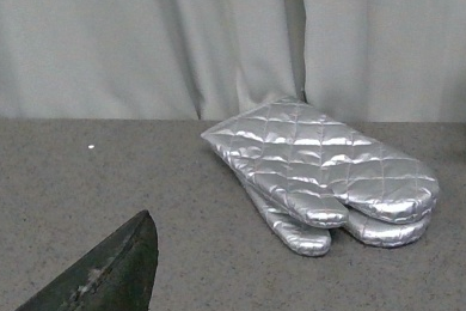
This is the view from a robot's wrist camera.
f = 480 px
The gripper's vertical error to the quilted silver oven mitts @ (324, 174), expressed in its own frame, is 0.238 m down.
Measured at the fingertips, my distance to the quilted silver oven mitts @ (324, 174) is 0.431 m.
